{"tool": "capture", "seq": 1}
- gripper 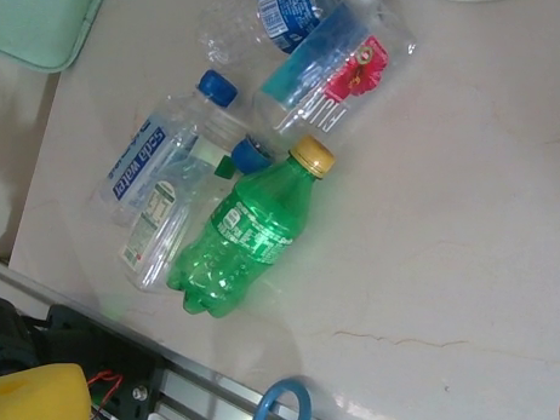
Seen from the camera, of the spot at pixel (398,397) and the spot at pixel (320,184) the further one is the spot at pixel (320,184).
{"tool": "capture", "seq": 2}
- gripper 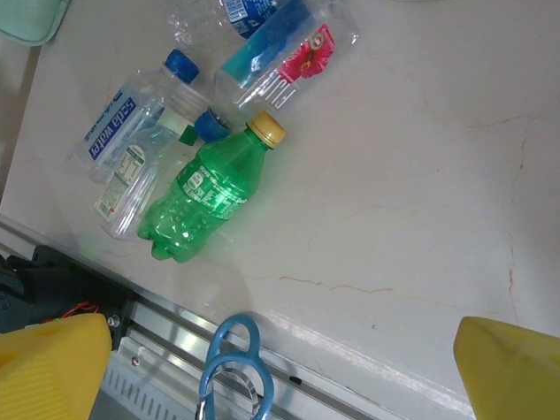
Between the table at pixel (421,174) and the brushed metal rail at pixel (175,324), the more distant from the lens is the brushed metal rail.
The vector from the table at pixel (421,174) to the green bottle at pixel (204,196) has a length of 16.9 centimeters.
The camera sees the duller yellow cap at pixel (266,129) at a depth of 28.0 centimeters.
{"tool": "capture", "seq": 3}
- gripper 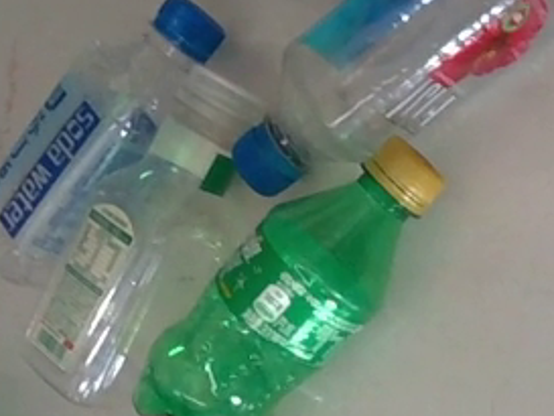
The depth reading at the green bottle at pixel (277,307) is 30.8 centimeters.
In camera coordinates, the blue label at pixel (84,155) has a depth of 38.0 centimeters.
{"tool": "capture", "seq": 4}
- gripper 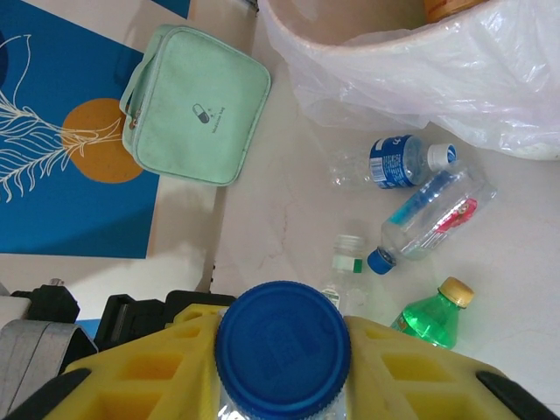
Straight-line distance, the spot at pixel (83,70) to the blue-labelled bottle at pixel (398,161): 57.2 centimeters.
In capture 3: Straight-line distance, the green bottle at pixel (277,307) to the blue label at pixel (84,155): 13.1 centimeters.
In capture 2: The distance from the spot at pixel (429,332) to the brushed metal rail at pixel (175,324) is 24.3 centimeters.
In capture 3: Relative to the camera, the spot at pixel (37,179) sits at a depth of 39.2 centimeters.
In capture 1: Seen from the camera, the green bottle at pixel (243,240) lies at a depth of 33.6 centimeters.
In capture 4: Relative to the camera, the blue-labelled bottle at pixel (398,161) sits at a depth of 39.7 centimeters.
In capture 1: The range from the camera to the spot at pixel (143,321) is 47.2 centimeters.
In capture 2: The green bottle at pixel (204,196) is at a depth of 28.1 centimeters.
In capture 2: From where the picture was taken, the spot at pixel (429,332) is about 24.7 centimeters away.
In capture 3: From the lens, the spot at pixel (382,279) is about 31.9 centimeters away.
